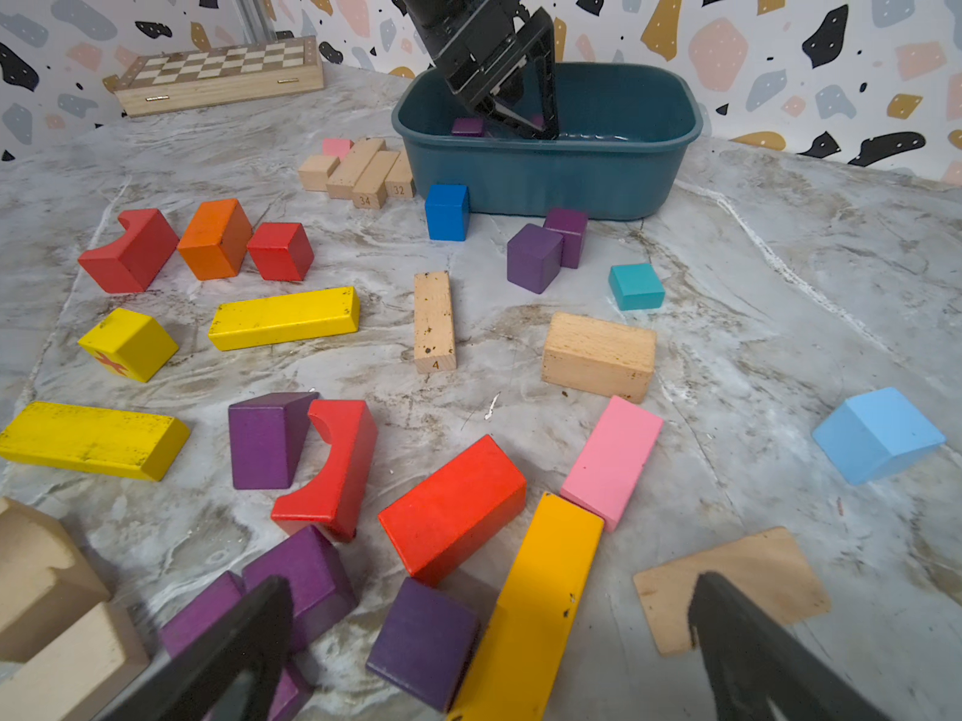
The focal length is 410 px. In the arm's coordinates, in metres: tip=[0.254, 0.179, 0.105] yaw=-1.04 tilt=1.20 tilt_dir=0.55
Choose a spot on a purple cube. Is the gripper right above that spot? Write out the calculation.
Purple cube: pixel (419, 658)
Where the gripper would land: (505, 657)
Offset right in the image ≈ -0.029 m
Offset up in the image ≈ -0.003 m
Image right, in the arm's axes = (cos(yaw), sin(yaw)) = (cos(-1.04), sin(-1.04)) = (0.506, -0.862)
Image up, in the arm's axes = (-sin(yaw), cos(yaw)) = (0.862, 0.506)
Move = offset right * image right + offset up * image up = -0.029 * (0.506, -0.862) + (-0.003) * (0.862, 0.506) = (-0.017, 0.023) m
Goal = tip + move = (0.254, 0.179) + (-0.017, 0.023) = (0.237, 0.202) m
Distance to move = sqrt((-0.017)^2 + 0.023^2) = 0.029 m
Lined up (within 0.02 m)? 0.029 >= 0.02, so no
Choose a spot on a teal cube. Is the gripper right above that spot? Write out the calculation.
Teal cube: pixel (634, 282)
Where the gripper would land: (505, 657)
Offset right in the image ≈ 0.089 m
Offset up in the image ≈ 0.198 m
Image right, in the arm's axes = (cos(yaw), sin(yaw)) = (cos(-1.04), sin(-1.04)) = (0.506, -0.862)
Image up, in the arm's axes = (-sin(yaw), cos(yaw)) = (0.862, 0.506)
Move = offset right * image right + offset up * image up = 0.089 * (0.506, -0.862) + 0.198 * (0.862, 0.506) = (0.216, 0.023) m
Goal = tip + move = (0.254, 0.179) + (0.216, 0.023) = (0.470, 0.202) m
Distance to move = sqrt(0.216^2 + 0.023^2) = 0.217 m
Lined up (within 0.02 m)? 0.217 >= 0.02, so no
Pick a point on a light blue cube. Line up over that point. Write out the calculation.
Light blue cube: pixel (877, 434)
Where the gripper would land: (505, 657)
Offset right in the image ≈ 0.170 m
Offset up in the image ≈ 0.078 m
Image right, in the arm's axes = (cos(yaw), sin(yaw)) = (cos(-1.04), sin(-1.04)) = (0.506, -0.862)
Image up, in the arm's axes = (-sin(yaw), cos(yaw)) = (0.862, 0.506)
Move = offset right * image right + offset up * image up = 0.170 * (0.506, -0.862) + 0.078 * (0.862, 0.506) = (0.153, -0.107) m
Goal = tip + move = (0.254, 0.179) + (0.153, -0.107) = (0.407, 0.072) m
Distance to move = sqrt(0.153^2 + (-0.107)^2) = 0.187 m
Already lined up (within 0.02 m)? 0.187 >= 0.02, so no
